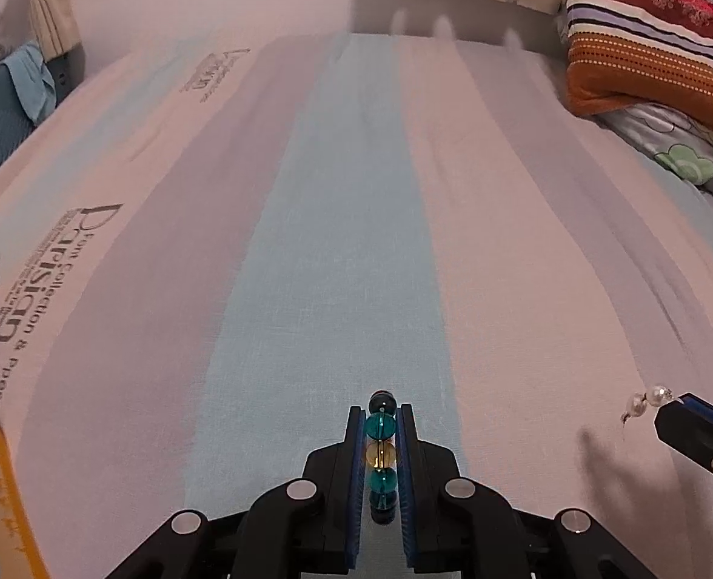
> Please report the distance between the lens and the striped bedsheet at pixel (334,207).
32.9 centimeters or so.
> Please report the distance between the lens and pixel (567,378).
21.6 centimeters or so.
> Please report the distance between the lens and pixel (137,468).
16.5 centimeters or so.
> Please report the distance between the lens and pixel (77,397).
19.3 centimeters or so.
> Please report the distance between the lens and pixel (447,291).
26.3 centimeters or so.
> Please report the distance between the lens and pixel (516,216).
33.5 centimeters or so.
